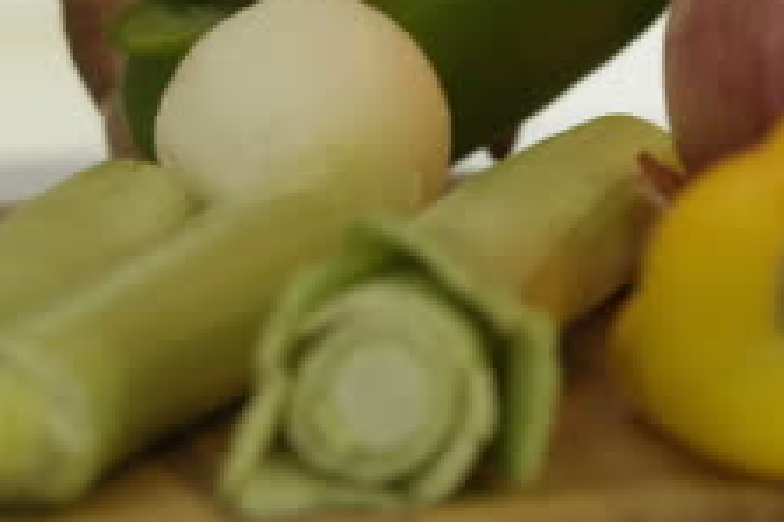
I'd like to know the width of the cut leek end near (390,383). 47 mm
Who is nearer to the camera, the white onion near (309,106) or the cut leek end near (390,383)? the cut leek end
